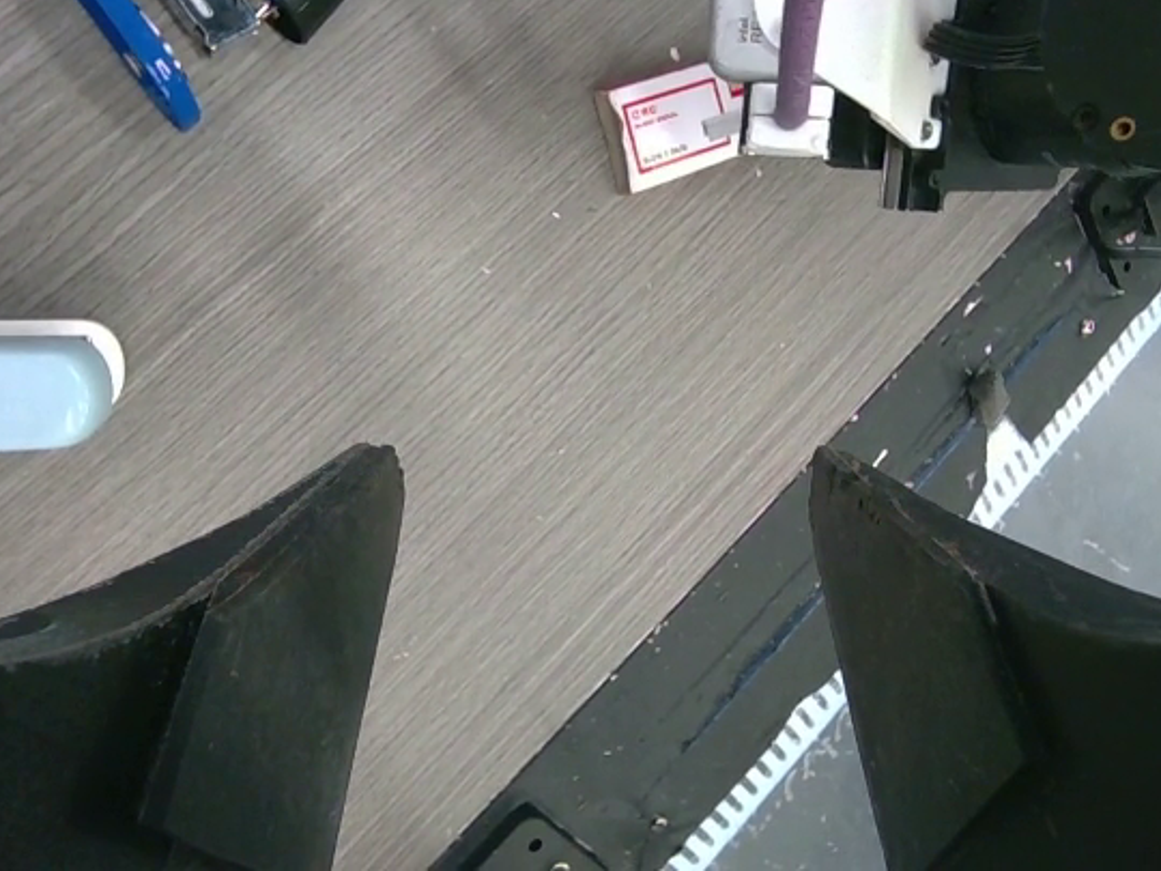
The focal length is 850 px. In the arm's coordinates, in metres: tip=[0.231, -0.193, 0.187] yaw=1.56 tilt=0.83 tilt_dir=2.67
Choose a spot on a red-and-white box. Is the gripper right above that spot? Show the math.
Red-and-white box: pixel (654, 119)
Where the gripper would land: (393, 341)
Gap right in the image ≈ 0.098 m
Gap up in the image ≈ 0.081 m
Image right, in the arm's axes = (cos(yaw), sin(yaw)) = (cos(1.56), sin(1.56)) = (0.011, 1.000)
Image up, in the arm's axes = (-sin(yaw), cos(yaw)) = (-1.000, 0.011)
Move = gap right × image right + gap up × image up = 0.098 × (0.011, 1.000) + 0.081 × (-1.000, 0.011) = (-0.080, 0.099) m
New position = tip + move = (0.231, -0.193) + (-0.080, 0.099) = (0.151, -0.094) m
Length of the move = √((-0.080)² + 0.099²) = 0.127 m
Lined up (within 0.02 m)? 0.127 ≥ 0.02, so no
